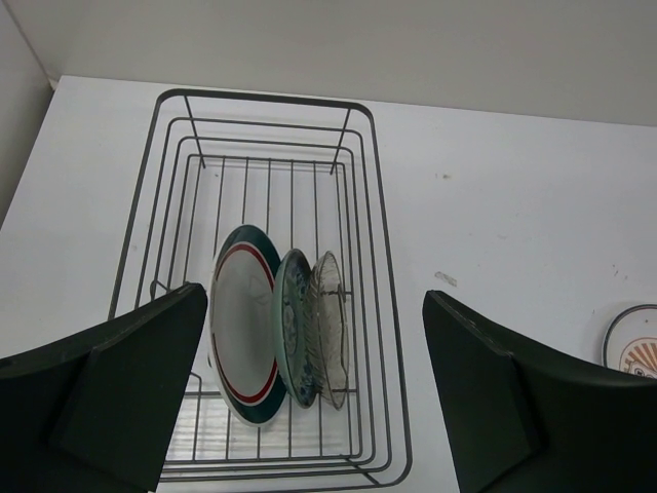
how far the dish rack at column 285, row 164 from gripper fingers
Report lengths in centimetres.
44.3 centimetres
